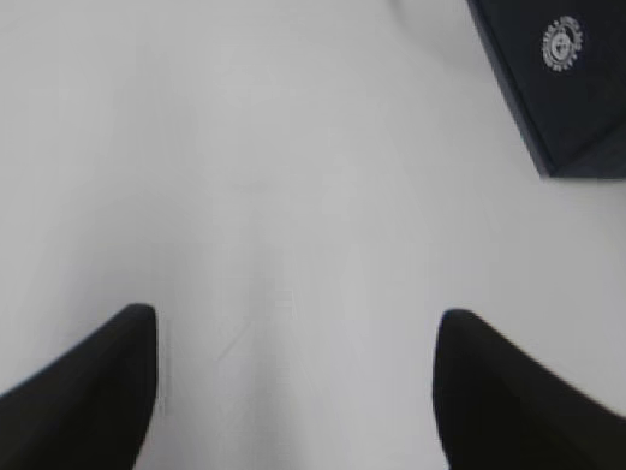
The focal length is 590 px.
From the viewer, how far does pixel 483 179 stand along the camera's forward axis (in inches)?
16.77

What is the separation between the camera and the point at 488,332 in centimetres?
10.9

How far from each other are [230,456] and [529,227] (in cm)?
24.3

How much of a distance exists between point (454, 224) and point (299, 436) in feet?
0.57

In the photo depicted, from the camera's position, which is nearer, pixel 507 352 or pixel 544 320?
pixel 507 352

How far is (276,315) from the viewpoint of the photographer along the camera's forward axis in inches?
14.64

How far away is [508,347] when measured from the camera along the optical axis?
0.10 m

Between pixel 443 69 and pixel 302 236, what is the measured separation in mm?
188

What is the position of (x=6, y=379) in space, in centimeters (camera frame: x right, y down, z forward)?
(-17.8, 8.4, 34.4)

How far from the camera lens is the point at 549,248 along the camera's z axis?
1.326 ft

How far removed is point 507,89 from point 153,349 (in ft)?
1.35

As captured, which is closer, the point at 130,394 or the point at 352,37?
the point at 130,394

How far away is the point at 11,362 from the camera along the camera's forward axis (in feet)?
1.14

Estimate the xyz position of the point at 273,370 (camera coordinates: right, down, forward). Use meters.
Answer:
(-0.024, 0.081, 0.357)

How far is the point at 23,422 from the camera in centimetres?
7.3

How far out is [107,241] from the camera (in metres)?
0.39

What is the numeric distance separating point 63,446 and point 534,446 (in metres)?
0.06

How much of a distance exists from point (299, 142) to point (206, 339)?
15.9cm

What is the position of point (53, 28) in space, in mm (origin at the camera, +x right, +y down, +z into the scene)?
(-211, -168, 468)

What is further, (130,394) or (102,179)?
(102,179)

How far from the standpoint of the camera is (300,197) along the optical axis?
41.1cm
